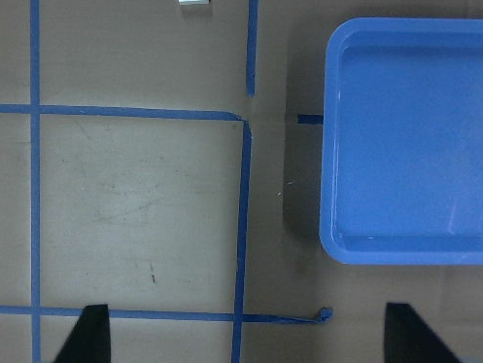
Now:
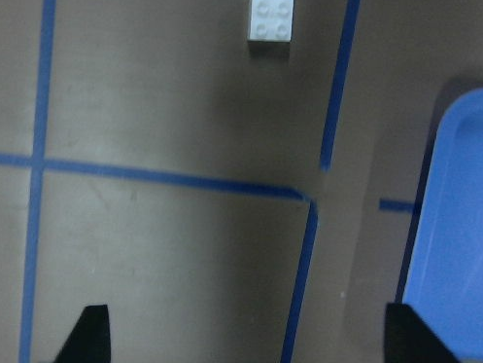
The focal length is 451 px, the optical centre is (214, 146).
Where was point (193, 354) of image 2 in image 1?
[167, 254]
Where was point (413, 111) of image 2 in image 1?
[311, 44]
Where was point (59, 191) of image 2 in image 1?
[53, 129]
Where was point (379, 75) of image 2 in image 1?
[281, 19]
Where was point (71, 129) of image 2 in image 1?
[58, 81]
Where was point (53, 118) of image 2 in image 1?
[45, 74]
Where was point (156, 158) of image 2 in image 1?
[122, 97]
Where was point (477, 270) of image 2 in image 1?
[384, 166]
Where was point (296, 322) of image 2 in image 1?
[245, 221]
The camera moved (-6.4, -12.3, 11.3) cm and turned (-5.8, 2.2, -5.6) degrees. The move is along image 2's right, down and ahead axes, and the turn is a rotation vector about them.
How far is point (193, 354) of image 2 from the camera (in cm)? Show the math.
Match in image 1: (167, 254)
Lens distortion: small
With the camera's turn undone = (167, 254) rotated by (5.8, -2.2, 5.6) degrees = (142, 201)
Parallax in y = 201 − 354 = -153 px
Pixels from centre = 201 − 146 = 55 px
Depth = (focal length × move down − pixels from centre × move ahead) / parallax = (451 × (-12.3) − 55 × 11.3) / (-153) = (-5547.3 − 621.5) / (-153) = -6168.8 / (-153) = 40.3 cm
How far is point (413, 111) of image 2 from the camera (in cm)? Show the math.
Match in image 1: (311, 44)
Lens distortion: small
With the camera's turn undone = (311, 44) rotated by (5.8, -2.2, 5.6) degrees = (307, 5)
Parallax in x = 307 − 413 = -106 px
Pixels from centre = 307 − 214 = 93 px
Depth = (focal length × move right − pixels from centre × move ahead) / parallax = (451 × (-6.4) − 93 × 11.3) / (-106) = (-2886.4 − 1050.9) / (-106) = -3937.3 / (-106) = 37.1 cm
